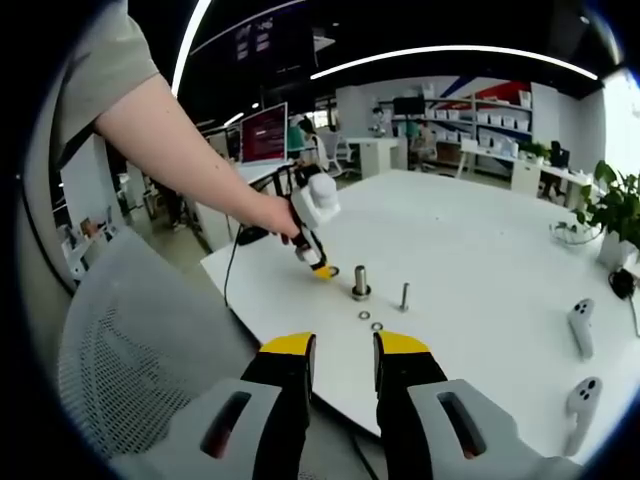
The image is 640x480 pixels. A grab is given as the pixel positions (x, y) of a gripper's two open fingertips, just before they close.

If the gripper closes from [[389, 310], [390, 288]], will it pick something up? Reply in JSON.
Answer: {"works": false, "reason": "misses"}

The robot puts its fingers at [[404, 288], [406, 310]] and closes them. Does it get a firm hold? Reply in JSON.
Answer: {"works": true}

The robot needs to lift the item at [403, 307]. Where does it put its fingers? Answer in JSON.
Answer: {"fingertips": [[393, 300], [415, 297]]}

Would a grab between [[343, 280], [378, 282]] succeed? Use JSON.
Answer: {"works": true}

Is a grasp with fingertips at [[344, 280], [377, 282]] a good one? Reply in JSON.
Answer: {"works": true}

